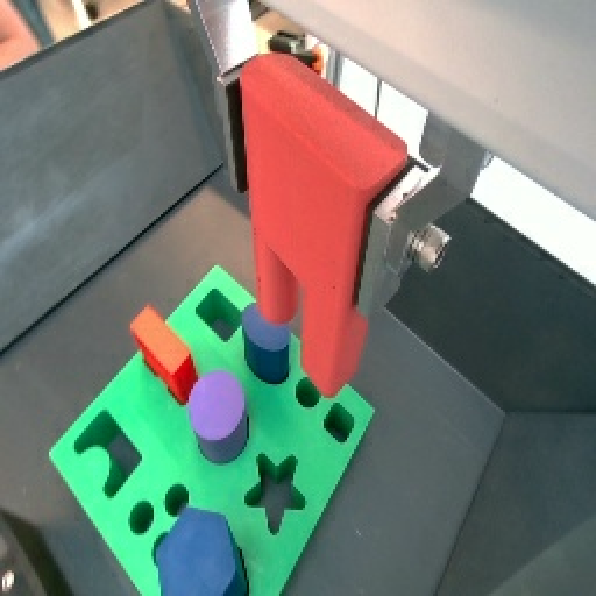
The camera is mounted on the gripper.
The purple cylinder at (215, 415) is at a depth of 31.7cm.
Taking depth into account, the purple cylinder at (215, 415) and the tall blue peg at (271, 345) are 7.1cm apart.
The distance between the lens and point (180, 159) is 56.3cm.
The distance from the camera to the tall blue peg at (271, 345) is 34.9cm.
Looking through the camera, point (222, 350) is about 40.1cm away.
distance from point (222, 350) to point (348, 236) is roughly 30.8cm
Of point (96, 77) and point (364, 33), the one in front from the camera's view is point (364, 33).
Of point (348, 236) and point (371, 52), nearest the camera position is point (371, 52).
